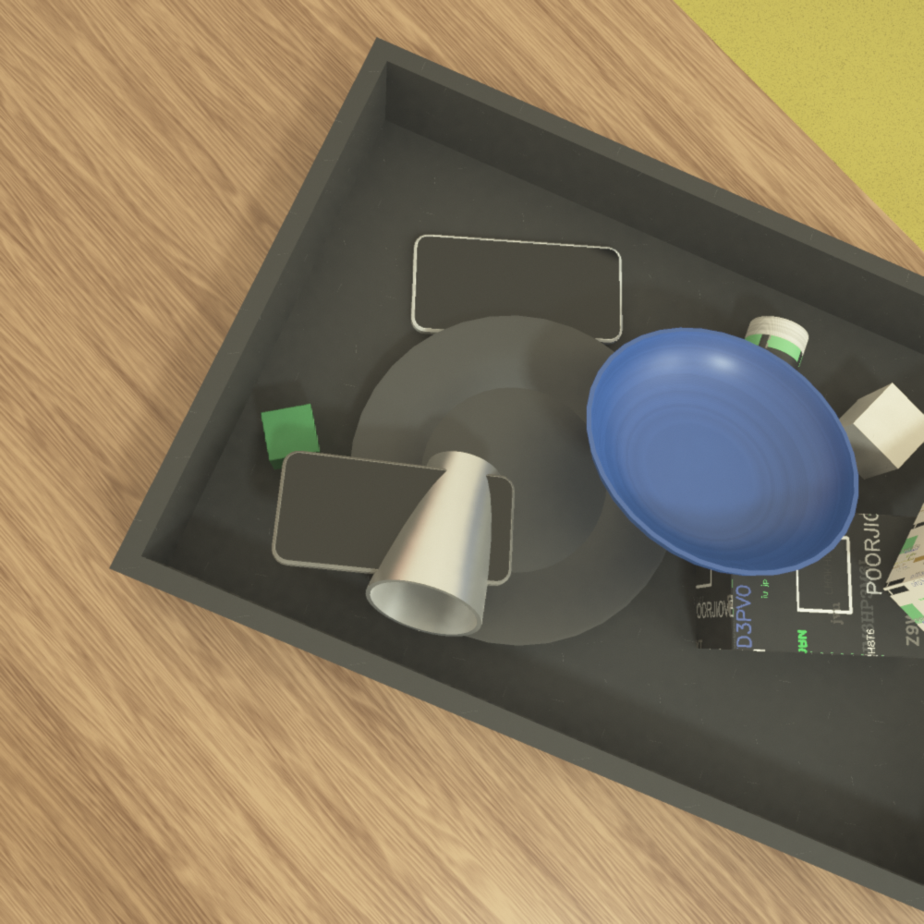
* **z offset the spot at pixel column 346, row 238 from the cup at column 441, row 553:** 12.6cm
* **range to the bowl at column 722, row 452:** 60.3cm
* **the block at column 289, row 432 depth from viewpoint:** 59.7cm
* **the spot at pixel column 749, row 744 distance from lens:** 62.3cm
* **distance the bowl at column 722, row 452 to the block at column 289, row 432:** 29.3cm
